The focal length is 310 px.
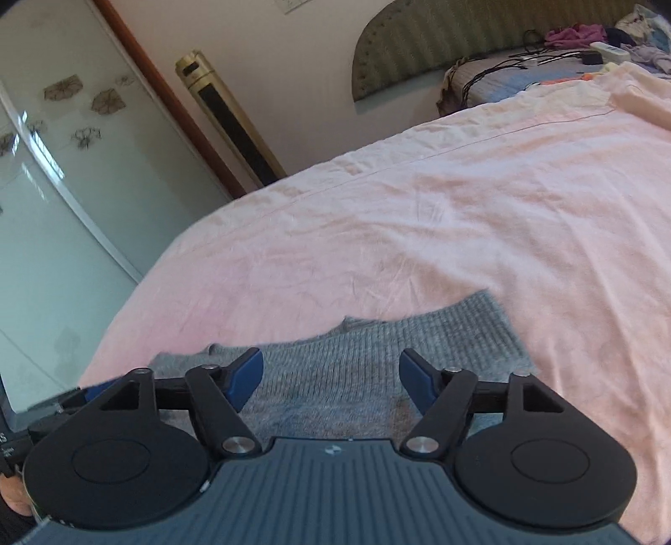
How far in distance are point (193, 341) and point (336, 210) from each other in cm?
23.8

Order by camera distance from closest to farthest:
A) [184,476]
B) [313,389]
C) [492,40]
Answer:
[184,476] → [313,389] → [492,40]

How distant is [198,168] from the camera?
1.375m

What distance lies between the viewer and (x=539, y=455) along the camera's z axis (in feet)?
0.148

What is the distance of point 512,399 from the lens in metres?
0.069

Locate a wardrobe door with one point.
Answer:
(63,189)

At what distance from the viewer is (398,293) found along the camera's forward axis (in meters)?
0.235

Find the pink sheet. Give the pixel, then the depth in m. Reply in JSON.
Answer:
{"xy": [462, 218], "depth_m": 0.257}

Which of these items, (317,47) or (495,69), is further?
(317,47)

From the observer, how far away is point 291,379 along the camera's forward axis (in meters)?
0.208

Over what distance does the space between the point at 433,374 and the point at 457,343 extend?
0.076 m

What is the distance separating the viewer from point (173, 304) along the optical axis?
445 mm

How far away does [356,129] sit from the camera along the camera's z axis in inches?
48.50

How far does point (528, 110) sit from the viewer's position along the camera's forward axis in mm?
336

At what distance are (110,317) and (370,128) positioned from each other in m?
1.212

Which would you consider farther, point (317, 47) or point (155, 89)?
point (155, 89)

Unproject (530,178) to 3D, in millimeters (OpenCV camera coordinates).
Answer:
(180, -88, 239)

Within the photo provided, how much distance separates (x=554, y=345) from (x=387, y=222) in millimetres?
207

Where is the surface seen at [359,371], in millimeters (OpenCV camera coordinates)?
(15, 61, 187)
